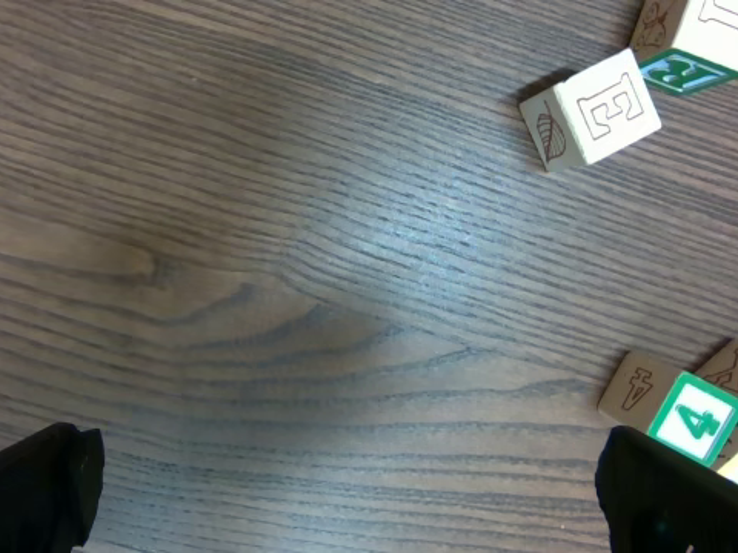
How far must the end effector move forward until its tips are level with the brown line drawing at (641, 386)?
3.4in
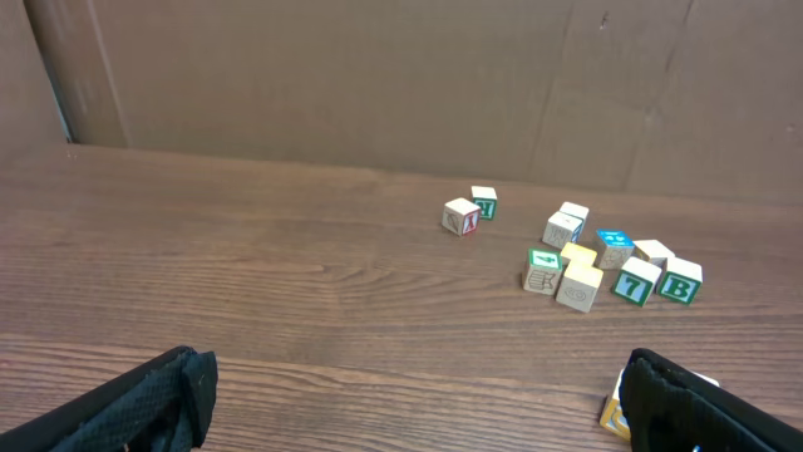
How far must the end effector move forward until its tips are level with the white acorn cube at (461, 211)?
13.8in
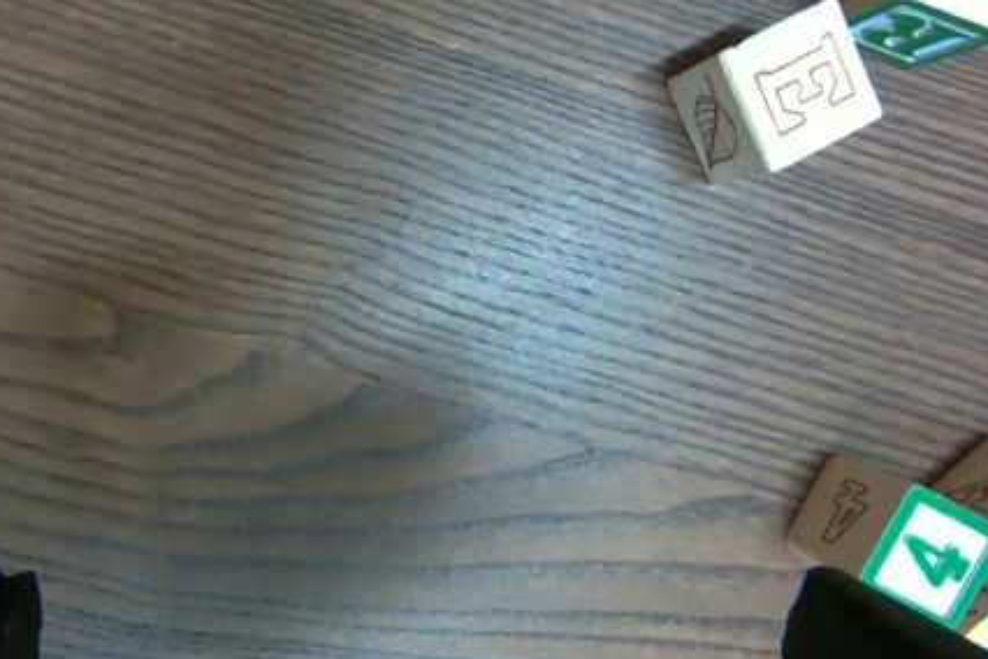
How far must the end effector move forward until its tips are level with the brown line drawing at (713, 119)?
4.7in
